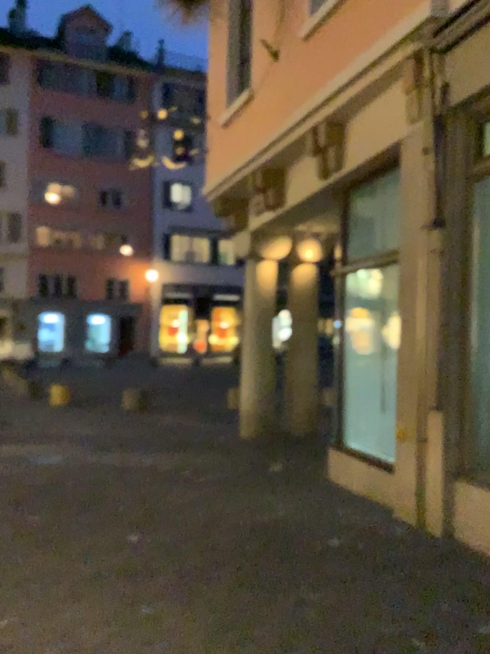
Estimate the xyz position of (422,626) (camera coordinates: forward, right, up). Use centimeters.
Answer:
(338, 81, -136)

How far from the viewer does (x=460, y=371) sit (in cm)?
493

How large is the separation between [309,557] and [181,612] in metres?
1.15

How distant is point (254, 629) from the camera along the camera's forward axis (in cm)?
336

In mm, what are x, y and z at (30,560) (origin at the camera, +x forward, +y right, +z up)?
(4421, -1281, -1397)

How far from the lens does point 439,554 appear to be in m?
4.57

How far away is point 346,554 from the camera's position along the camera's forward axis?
456cm

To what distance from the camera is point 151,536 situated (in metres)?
4.98

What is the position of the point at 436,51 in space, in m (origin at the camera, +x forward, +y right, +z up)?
(5.02, 1.28, 1.84)

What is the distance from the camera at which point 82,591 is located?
3.87 meters

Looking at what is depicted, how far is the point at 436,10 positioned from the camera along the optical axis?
16.0ft

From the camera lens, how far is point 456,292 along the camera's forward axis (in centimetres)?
496

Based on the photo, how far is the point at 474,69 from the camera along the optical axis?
181 inches
